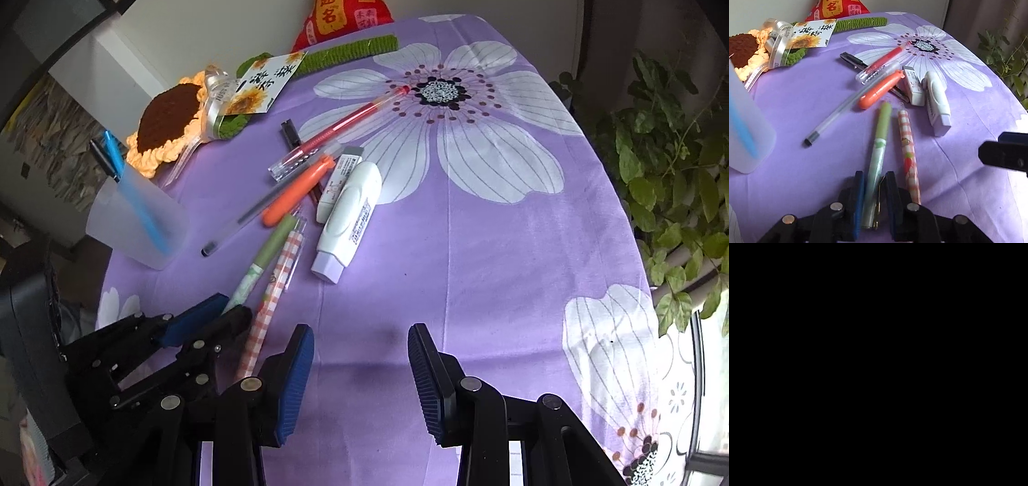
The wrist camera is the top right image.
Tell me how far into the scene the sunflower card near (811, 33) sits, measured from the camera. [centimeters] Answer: 22.8 centimeters.
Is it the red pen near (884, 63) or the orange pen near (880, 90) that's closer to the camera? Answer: The orange pen.
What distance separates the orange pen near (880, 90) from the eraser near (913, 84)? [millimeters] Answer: 39 millimeters.
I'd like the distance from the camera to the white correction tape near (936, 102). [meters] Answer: 0.146 meters.
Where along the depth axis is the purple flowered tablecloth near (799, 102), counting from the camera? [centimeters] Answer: 17.0 centimeters.
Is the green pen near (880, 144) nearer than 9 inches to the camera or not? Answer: Yep.
